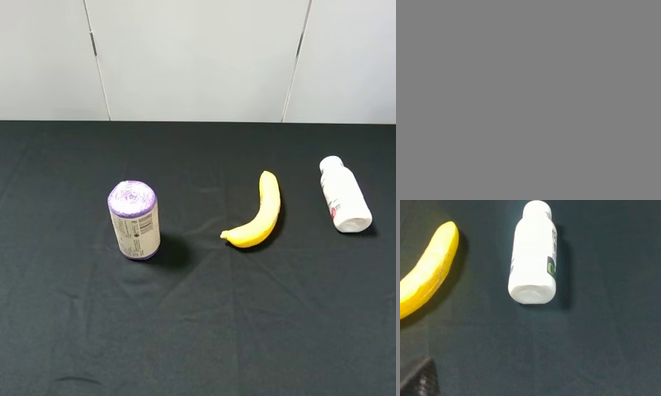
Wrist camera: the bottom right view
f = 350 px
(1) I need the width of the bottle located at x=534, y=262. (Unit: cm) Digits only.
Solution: 5.6
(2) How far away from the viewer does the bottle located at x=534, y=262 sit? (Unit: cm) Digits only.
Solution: 42.1
